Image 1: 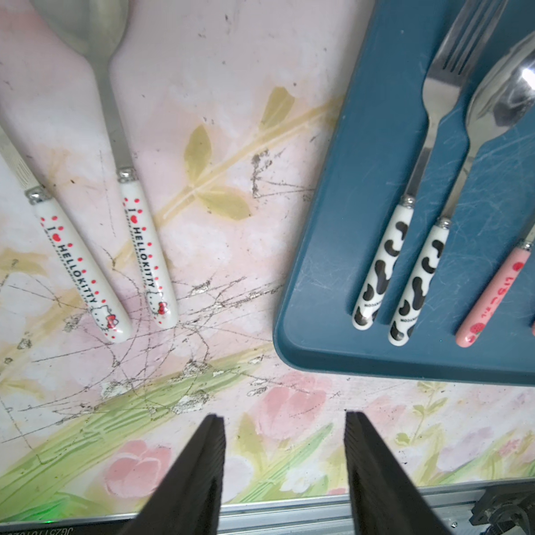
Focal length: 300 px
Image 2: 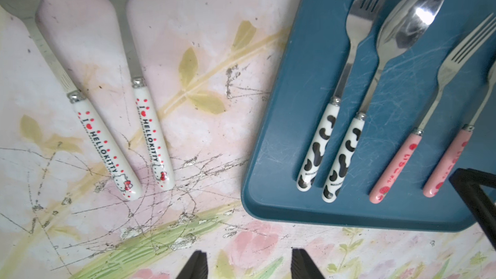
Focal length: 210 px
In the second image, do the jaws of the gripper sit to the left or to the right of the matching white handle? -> right
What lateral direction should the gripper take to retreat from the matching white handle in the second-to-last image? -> right
